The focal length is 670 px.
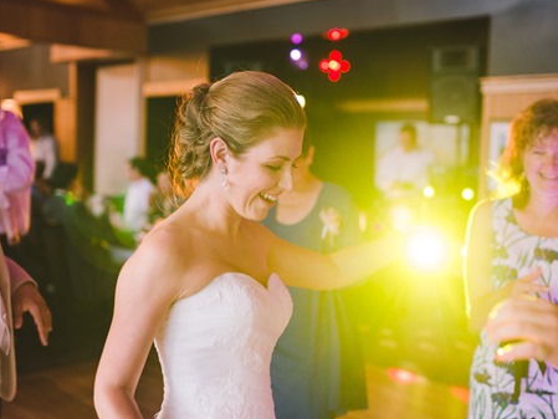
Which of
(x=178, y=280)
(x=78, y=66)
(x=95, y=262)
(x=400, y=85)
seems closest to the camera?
(x=178, y=280)

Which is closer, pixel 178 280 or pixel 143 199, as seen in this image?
pixel 178 280

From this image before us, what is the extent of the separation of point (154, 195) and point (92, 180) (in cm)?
382

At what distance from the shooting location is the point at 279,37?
25.4ft

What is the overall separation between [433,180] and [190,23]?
151 inches

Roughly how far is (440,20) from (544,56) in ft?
3.47

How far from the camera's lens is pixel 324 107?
952 cm

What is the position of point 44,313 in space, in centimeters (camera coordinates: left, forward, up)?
(72, 205, -32)

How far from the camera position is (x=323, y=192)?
9.50 feet

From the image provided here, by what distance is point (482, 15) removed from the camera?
6093mm

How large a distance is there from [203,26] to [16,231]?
5.31m

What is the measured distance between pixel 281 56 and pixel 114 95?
10.9 feet

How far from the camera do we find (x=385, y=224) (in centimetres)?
214

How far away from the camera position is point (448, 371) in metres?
5.14

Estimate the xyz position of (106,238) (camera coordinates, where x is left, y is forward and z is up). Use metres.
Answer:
(1.57, 6.13, -0.26)

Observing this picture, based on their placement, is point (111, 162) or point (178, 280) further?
point (111, 162)

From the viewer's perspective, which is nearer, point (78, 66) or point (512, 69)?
point (512, 69)

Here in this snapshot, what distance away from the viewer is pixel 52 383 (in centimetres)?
460

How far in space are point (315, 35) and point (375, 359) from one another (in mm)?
3756

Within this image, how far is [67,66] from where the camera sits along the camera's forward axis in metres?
11.5

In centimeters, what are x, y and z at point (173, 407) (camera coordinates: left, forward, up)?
(23, 149, -44)

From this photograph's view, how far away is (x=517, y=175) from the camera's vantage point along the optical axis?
235 centimetres

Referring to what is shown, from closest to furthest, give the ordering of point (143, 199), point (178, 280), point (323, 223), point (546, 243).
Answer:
point (178, 280) < point (546, 243) < point (323, 223) < point (143, 199)
